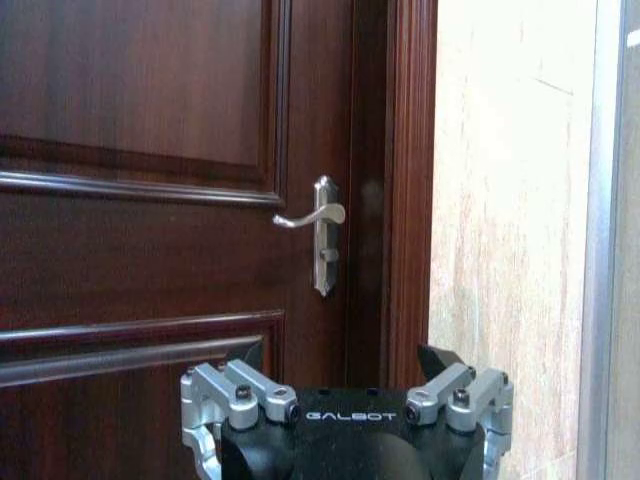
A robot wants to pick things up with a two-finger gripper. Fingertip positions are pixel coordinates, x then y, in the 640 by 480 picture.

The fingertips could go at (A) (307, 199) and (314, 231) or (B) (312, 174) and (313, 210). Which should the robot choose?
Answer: A

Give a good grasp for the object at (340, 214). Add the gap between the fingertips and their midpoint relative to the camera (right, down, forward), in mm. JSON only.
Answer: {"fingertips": [[303, 204], [305, 232]], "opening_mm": 32, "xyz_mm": [-32, -28, 500]}

